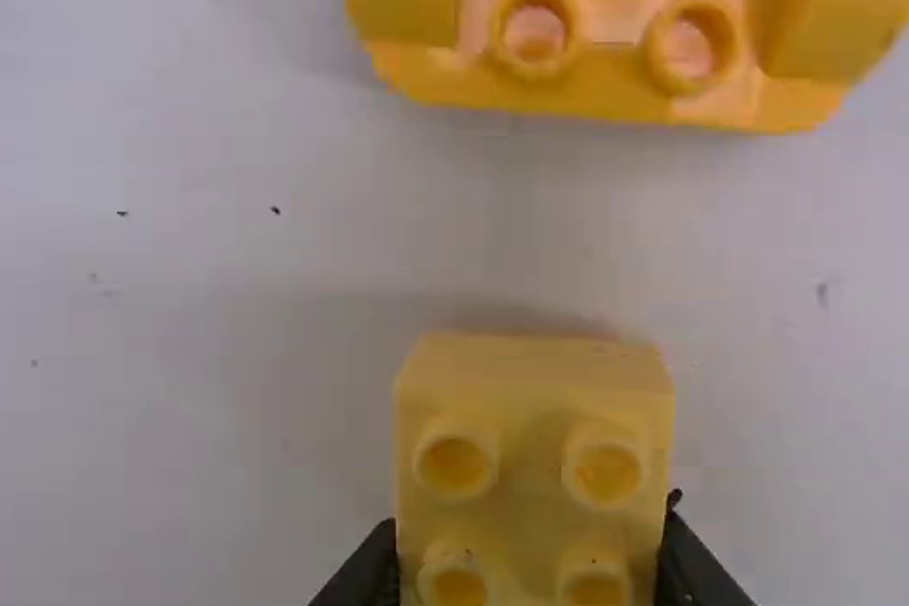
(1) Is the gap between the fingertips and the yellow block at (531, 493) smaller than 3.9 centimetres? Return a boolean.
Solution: True
